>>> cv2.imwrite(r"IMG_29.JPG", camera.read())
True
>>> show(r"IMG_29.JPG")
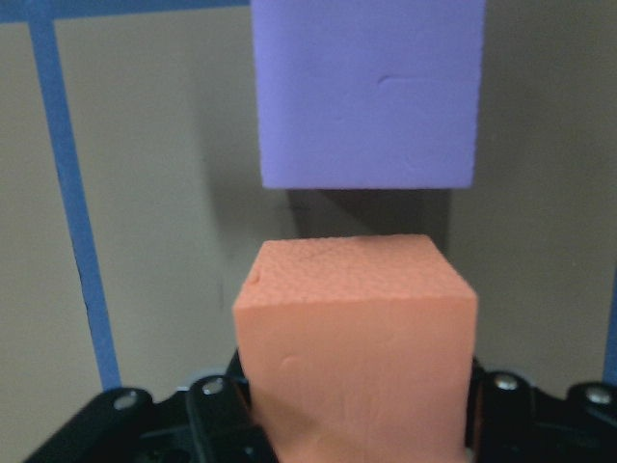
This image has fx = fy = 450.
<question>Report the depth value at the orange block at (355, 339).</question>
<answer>11.0 centimeters.</answer>
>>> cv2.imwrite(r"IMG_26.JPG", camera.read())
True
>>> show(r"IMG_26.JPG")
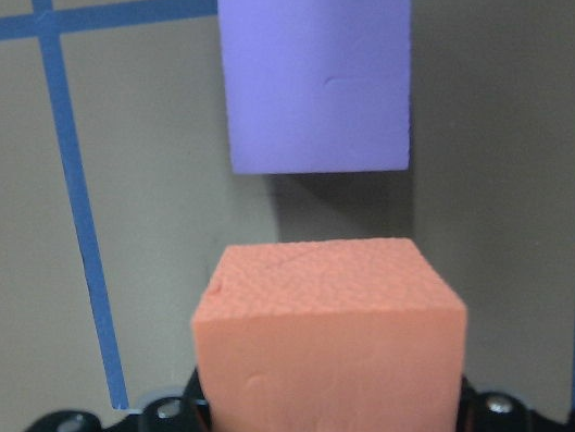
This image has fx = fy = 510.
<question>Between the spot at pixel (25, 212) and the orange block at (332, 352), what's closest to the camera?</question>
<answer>The orange block at (332, 352).</answer>
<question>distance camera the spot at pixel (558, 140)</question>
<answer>22.1 centimeters.</answer>
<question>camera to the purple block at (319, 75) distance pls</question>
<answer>16.5 centimeters.</answer>
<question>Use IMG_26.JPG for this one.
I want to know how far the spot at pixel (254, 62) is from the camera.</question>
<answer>16.6 centimeters.</answer>
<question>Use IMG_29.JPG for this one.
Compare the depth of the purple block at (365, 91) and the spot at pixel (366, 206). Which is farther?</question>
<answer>The spot at pixel (366, 206).</answer>
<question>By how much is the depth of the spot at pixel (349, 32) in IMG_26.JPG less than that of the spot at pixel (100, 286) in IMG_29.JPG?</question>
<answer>4.5 centimeters.</answer>
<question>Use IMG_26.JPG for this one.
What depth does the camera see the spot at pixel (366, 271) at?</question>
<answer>13.4 centimeters.</answer>
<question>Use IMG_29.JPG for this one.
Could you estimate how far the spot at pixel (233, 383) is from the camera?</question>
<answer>10.9 centimeters.</answer>
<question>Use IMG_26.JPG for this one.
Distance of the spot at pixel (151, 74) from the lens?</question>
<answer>23.1 centimeters.</answer>
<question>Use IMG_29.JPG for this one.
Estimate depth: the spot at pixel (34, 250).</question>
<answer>20.1 centimeters.</answer>
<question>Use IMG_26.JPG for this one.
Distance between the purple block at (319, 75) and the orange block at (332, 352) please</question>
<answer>9.1 centimeters.</answer>
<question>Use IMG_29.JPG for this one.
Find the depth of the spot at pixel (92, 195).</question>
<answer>19.4 centimeters.</answer>
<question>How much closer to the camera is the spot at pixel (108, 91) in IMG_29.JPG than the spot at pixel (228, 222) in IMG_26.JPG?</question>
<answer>6.2 centimeters.</answer>
